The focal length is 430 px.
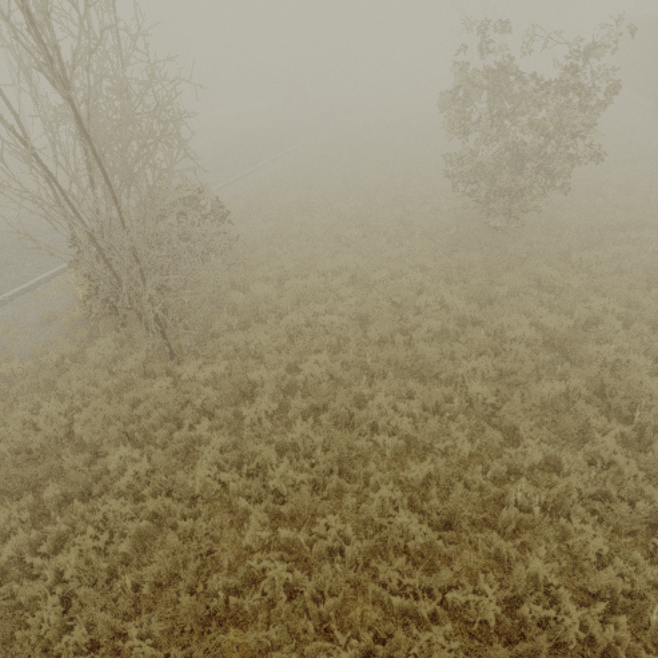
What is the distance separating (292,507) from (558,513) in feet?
11.7

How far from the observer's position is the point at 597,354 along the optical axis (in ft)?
26.4

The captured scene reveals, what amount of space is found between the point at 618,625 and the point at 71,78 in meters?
11.5

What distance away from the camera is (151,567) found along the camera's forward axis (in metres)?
5.24

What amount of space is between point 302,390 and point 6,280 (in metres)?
10.7

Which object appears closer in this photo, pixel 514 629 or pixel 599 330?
pixel 514 629

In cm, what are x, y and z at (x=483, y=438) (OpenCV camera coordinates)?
(255, 181, 702)

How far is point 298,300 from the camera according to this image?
11.3m

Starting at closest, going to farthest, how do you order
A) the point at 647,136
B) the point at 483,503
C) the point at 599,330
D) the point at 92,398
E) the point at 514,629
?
the point at 514,629 → the point at 483,503 → the point at 92,398 → the point at 599,330 → the point at 647,136

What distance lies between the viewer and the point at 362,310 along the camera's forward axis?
1046cm

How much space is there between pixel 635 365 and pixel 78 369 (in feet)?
37.0

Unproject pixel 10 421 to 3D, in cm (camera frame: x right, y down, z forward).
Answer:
(-596, 173, 794)

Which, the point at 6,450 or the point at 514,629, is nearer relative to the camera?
the point at 514,629

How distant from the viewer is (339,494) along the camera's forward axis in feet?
21.3

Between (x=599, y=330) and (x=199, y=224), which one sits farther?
(x=199, y=224)

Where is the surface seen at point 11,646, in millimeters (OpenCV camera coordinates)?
(-3816, 3819, 5053)

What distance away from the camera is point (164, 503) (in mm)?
6568

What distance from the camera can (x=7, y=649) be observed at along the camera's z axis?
4.59 metres

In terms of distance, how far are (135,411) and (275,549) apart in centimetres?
362

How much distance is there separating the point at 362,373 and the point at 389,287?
2920mm

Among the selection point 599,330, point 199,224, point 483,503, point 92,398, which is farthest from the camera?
point 199,224
